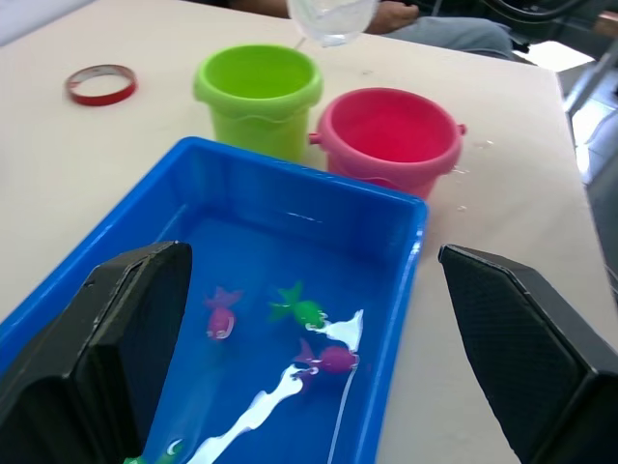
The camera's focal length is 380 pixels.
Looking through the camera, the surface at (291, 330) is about 0.250m away.
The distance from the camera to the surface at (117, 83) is 0.479m.
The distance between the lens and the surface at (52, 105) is 0.457m.
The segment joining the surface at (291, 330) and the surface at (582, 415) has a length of 0.203m.
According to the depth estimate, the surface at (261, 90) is 0.376m from the camera.
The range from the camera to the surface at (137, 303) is 0.064m.
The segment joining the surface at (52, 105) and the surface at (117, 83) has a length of 0.079m.
